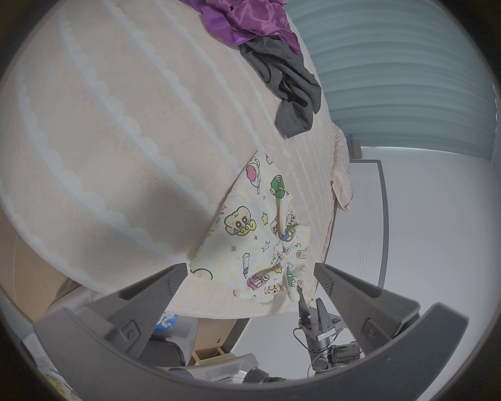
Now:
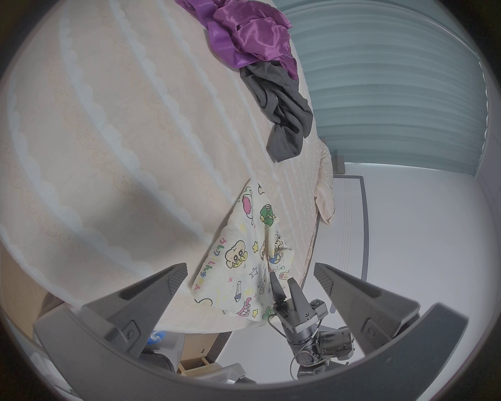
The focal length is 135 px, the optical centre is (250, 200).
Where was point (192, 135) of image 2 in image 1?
[193, 104]
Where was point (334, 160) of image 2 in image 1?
[349, 144]
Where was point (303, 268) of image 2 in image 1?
[320, 256]
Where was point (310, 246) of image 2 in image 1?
[328, 233]
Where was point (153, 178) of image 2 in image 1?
[153, 143]
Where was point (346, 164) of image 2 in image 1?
[362, 148]
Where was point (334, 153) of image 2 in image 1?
[349, 137]
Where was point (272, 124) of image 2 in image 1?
[279, 100]
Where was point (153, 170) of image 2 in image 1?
[153, 136]
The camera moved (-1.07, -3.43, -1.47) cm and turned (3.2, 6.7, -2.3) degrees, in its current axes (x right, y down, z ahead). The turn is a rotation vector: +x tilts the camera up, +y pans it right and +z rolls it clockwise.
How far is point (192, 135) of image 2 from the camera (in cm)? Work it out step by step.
Same point in image 1: (193, 104)
Lens distortion: too large to triangulate
Depth by eye ≈ 15.5 cm
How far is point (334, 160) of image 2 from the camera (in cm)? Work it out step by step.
Same point in image 1: (349, 144)
Lens distortion: too large to triangulate
Depth by eye ≈ 145.1 cm
